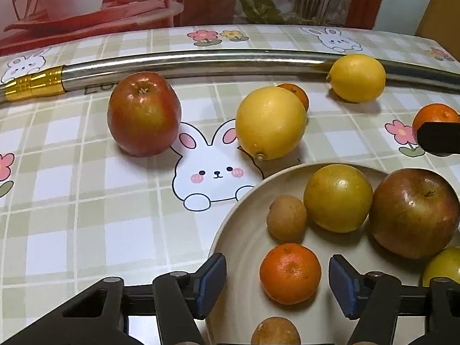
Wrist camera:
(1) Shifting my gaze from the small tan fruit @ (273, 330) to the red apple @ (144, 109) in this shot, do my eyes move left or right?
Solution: Left.
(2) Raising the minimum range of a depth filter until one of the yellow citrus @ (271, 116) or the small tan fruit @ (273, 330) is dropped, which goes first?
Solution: The small tan fruit.
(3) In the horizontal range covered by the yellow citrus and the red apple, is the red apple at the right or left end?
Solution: Left.
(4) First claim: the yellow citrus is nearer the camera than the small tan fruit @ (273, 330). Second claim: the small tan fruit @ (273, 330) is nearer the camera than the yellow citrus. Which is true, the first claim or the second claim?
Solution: The second claim.
